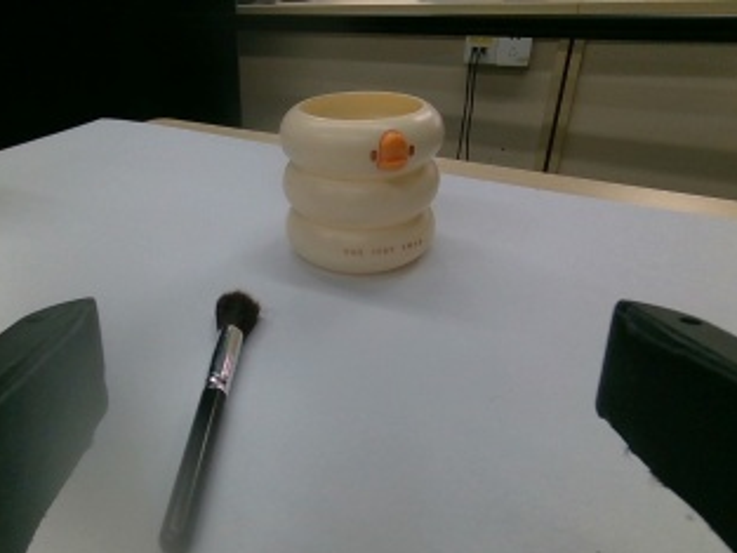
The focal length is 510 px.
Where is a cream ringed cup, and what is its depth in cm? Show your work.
Pixel: (361, 187)
Edges: (283, 183), (436, 183)
Size in pixels = 436 - 283 = 153 px
Actual size ≈ 9.7 cm
Distance from the camera = focal length * actual size / size in pixels = 510 * 9.7 / 153 = 32.3 cm
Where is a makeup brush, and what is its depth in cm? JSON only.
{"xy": [210, 412], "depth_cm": 22.9}
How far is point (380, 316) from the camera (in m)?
0.301
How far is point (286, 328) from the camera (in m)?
0.294
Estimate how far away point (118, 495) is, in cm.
20.4
